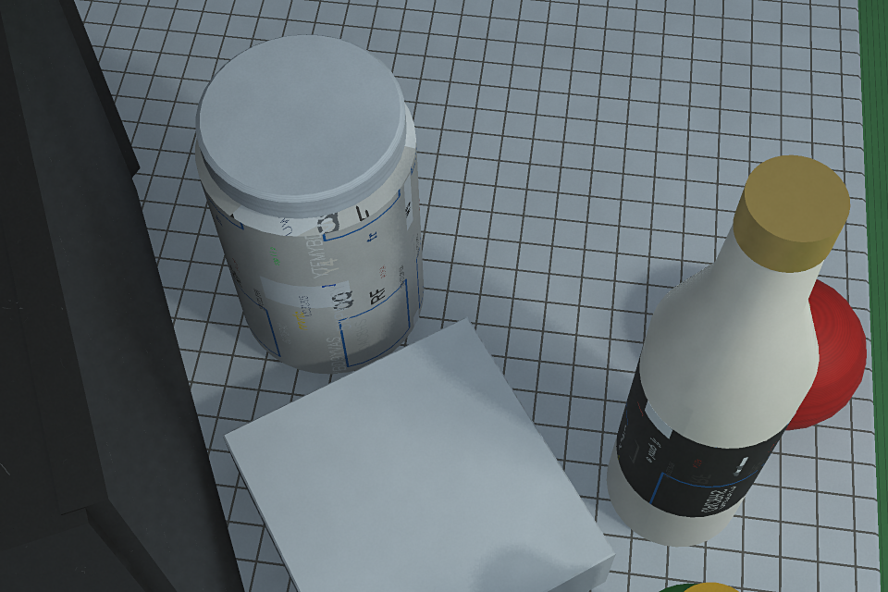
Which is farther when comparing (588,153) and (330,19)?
(330,19)

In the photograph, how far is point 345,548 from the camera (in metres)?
0.493

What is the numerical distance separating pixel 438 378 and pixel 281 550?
0.328 feet

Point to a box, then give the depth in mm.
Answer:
(418, 481), 506 mm

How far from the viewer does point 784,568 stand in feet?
1.735

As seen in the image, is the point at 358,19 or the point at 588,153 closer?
the point at 588,153

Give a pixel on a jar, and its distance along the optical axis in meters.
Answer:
(314, 199), 0.450 meters

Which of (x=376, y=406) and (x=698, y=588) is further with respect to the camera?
(x=376, y=406)

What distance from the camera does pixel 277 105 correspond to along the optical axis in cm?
46.9

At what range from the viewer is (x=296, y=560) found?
491 millimetres

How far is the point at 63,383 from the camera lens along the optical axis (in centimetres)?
26.2

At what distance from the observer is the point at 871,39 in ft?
6.045

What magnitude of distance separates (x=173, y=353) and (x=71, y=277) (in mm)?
247

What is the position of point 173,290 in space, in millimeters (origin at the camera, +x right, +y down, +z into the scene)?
(-134, -3, 600)

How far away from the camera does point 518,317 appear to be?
1.938 ft

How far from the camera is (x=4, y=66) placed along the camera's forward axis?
1.000ft

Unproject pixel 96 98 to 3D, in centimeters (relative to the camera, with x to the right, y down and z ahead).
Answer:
(-15.7, -8.9, 54.9)

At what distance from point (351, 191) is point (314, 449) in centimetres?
12.2

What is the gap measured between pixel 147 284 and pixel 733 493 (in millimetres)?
257
